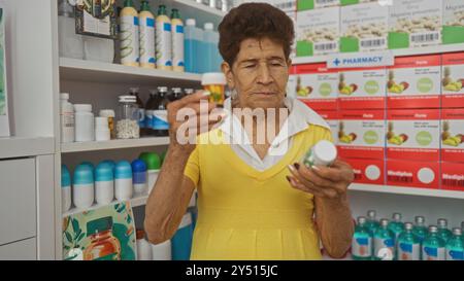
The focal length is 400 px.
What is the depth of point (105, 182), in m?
1.57
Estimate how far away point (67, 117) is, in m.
1.39
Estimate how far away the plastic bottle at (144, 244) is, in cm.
177.9
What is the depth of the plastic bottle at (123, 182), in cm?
163.5
